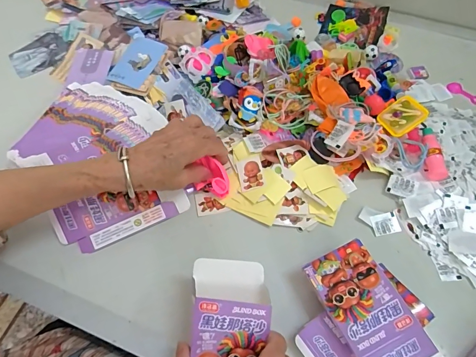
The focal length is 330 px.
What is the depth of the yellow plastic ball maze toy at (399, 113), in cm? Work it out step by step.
Opposite edges: (386, 130), (420, 103)
Real size ≈ 5.3 cm
Apparent size = √((420 − 386)² + (130 − 103)²) = 43 px
Distance = focal length × real size ÷ apparent size = 330 × 5.3 ÷ 43 = 40.7 cm
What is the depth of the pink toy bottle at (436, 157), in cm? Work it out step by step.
Opposite edges: (424, 128), (439, 181)
Real size ≈ 6.6 cm
Apparent size = √((439 − 424)² + (181 − 128)²) = 55 px
Distance = focal length × real size ÷ apparent size = 330 × 6.6 ÷ 55 = 39.6 cm
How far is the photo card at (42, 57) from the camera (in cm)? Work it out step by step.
Opposite edges: (17, 74), (69, 43)
Real size ≈ 9.6 cm
Apparent size = √((69 − 17)² + (74 − 43)²) = 61 px
Distance = focal length × real size ÷ apparent size = 330 × 9.6 ÷ 61 = 51.9 cm
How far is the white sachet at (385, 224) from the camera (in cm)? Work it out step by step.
Opposite edges: (371, 226), (398, 221)
Real size ≈ 3.2 cm
Apparent size = √((398 − 371)² + (226 − 221)²) = 27 px
Distance = focal length × real size ÷ apparent size = 330 × 3.2 ÷ 27 = 39.1 cm
